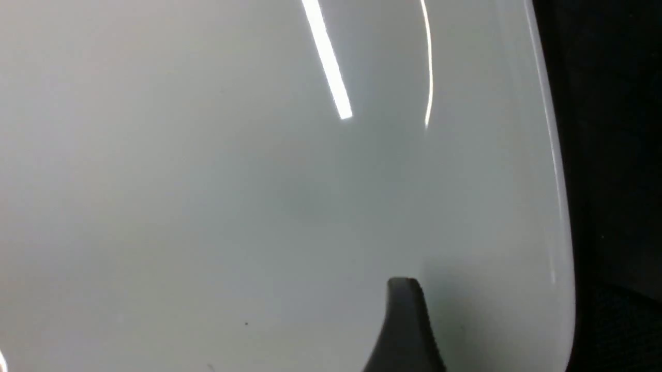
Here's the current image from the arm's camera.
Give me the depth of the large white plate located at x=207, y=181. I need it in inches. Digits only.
6.4
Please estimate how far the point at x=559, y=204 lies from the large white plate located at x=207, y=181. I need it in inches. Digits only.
4.4
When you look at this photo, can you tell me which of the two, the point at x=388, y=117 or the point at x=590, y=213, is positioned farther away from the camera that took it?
point at x=388, y=117
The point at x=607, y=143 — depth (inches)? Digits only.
4.7
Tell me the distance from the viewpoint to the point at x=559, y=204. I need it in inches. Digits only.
5.4
